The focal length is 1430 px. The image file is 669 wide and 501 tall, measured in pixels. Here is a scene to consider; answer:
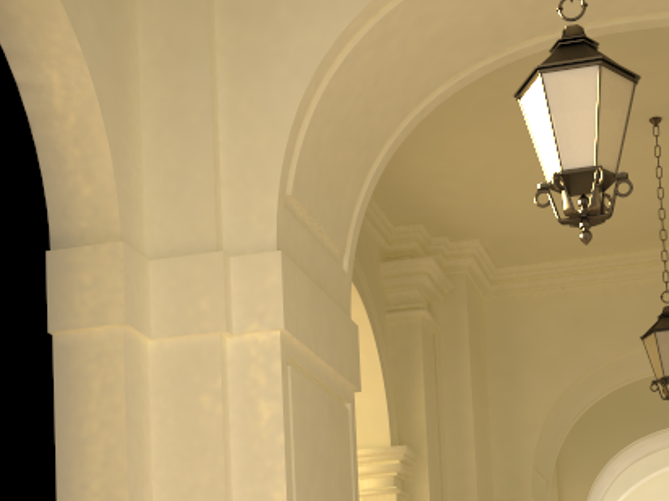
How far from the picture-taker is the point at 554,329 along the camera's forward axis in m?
16.1

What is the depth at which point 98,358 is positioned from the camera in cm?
750

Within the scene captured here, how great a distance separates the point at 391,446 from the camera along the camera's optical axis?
543 inches

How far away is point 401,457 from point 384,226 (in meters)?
2.40

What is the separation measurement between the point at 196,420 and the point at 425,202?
281 inches

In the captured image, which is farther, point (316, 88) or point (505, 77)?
point (505, 77)

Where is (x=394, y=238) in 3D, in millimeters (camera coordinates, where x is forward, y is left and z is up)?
(14995, -619, 116)

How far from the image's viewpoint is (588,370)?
1581 cm

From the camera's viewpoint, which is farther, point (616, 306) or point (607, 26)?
point (616, 306)

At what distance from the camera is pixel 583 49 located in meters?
5.84

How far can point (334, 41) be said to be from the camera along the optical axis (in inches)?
319

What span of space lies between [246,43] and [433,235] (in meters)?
7.18

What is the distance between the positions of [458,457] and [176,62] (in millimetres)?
7642

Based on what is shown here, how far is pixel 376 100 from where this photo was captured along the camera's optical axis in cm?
882

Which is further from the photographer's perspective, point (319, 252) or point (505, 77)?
point (505, 77)

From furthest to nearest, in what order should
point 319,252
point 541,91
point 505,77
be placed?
point 505,77 > point 319,252 > point 541,91

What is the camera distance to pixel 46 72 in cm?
768

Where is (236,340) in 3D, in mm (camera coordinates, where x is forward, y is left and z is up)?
(7745, 519, -477)

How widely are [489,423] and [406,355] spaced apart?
6.00 ft

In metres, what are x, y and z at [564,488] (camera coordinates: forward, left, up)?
(19.94, -3.24, -3.29)

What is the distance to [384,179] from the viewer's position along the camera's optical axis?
1382 cm

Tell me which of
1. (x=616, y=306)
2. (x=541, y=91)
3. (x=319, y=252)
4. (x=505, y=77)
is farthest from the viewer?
(x=616, y=306)

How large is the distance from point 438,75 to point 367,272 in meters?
5.26
